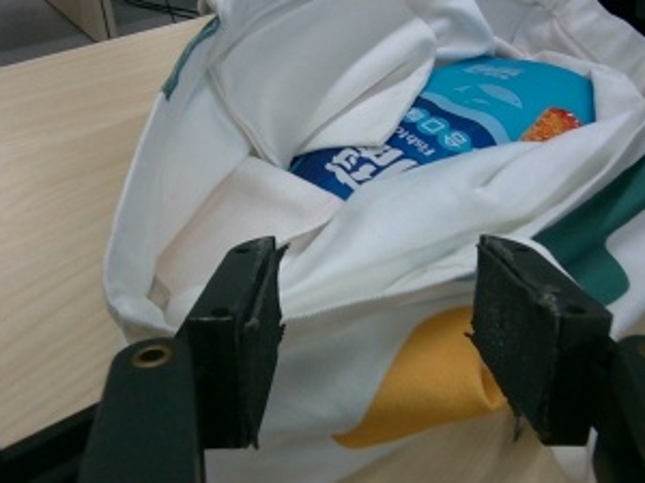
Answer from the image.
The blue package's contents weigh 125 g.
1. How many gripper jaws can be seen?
There are two gripper jaws in view.
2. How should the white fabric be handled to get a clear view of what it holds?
Pinch the loose fabric at its edge and gently pull it aside, without squeezing what's inside.
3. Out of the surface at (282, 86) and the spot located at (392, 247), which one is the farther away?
the surface at (282, 86)
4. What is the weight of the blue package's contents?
125 g
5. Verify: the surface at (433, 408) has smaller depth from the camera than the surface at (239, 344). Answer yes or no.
no
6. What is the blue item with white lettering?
A printed package, probably food
